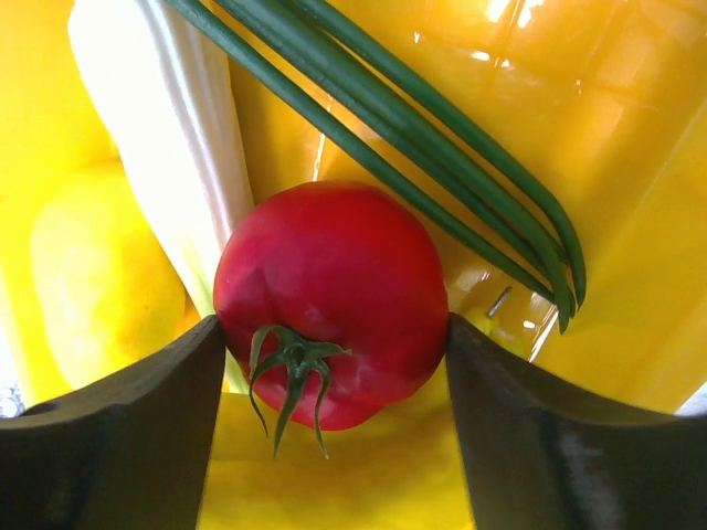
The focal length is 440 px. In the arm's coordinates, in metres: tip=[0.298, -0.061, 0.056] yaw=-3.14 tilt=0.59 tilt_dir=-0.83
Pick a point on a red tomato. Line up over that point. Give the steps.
Red tomato: at (331, 298)
Spot straight below the gripper: (338, 324)
Gap right in the picture ≈ 0.011 m
Gap up in the picture ≈ 0.025 m
Picture right, in the arm's axes = (cos(yaw), sin(yaw)) = (cos(-3.14), sin(-3.14)) = (-1.000, -0.002)
Picture up, in the arm's axes = (-sin(yaw), cos(yaw)) = (0.002, -1.000)
Move = gap right * picture right + gap up * picture up = 0.011 * (-1.000, -0.002) + 0.025 * (0.002, -1.000) = (-0.011, -0.025) m
Target = tip + move = (0.298, -0.061) + (-0.011, -0.025) = (0.287, -0.086) m
Distance to move = sqrt((-0.011)^2 + (-0.025)^2) = 0.027 m
Lined up before moving (within 0.02 m)? 0.027 >= 0.02, so no
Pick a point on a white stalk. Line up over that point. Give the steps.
White stalk: at (166, 133)
Spot straight below the gripper: (338, 324)
Gap right in the picture ≈ -0.055 m
Gap up in the picture ≈ 0.062 m
Picture right, in the arm's axes = (cos(yaw), sin(yaw)) = (cos(-3.14), sin(-3.14)) = (-1.000, -0.002)
Picture up, in the arm's axes = (-sin(yaw), cos(yaw)) = (0.002, -1.000)
Move = gap right * picture right + gap up * picture up = -0.055 * (-1.000, -0.002) + 0.062 * (0.002, -1.000) = (0.055, -0.062) m
Target = tip + move = (0.298, -0.061) + (0.055, -0.062) = (0.353, -0.123) m
Distance to move = sqrt(0.055^2 + (-0.062)^2) = 0.083 m
Lined up before moving (within 0.02 m)? 0.083 >= 0.02, so no
